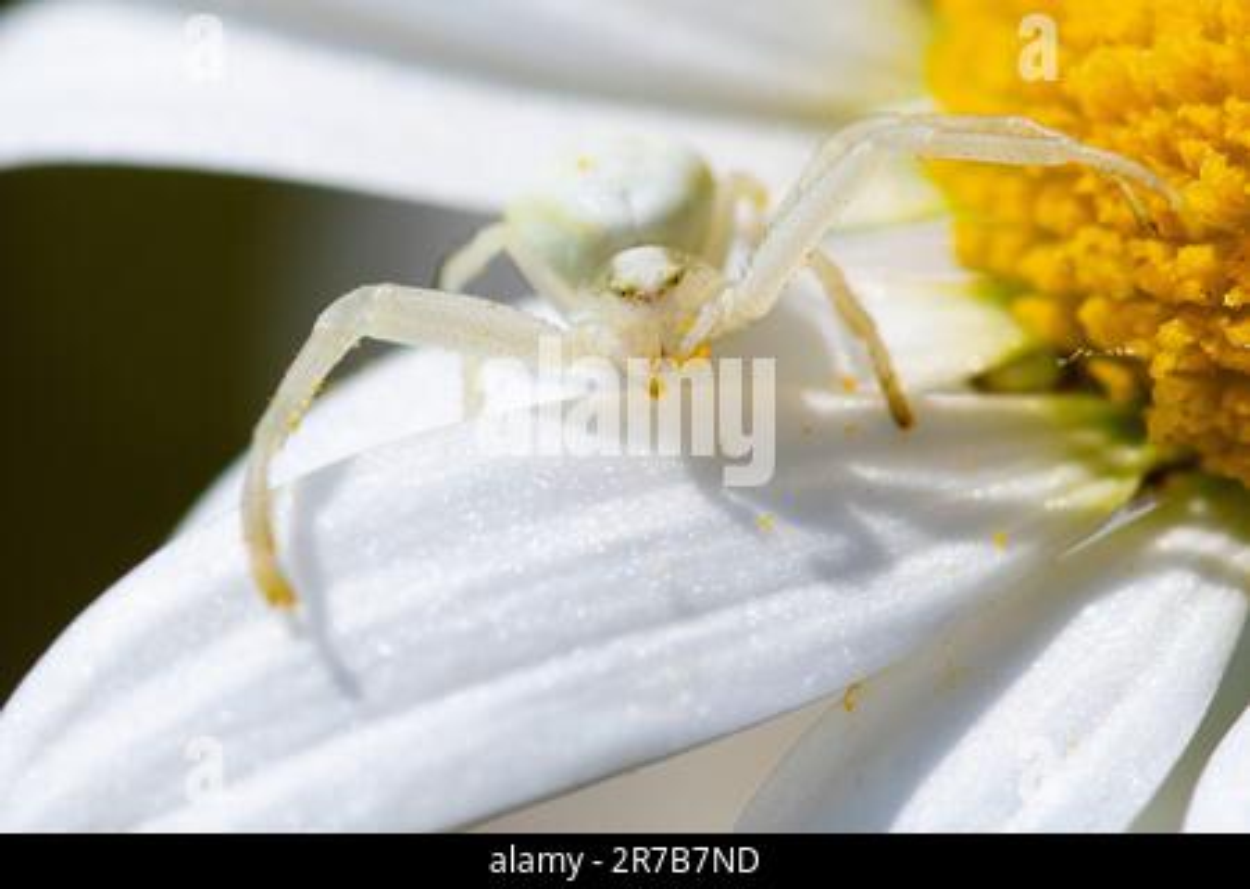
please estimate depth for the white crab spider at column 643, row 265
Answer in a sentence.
In camera coordinates, the white crab spider at column 643, row 265 has a depth of 8.4 centimeters.
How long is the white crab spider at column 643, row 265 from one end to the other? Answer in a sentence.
The overall length of the white crab spider at column 643, row 265 works out to 1.8 centimeters.
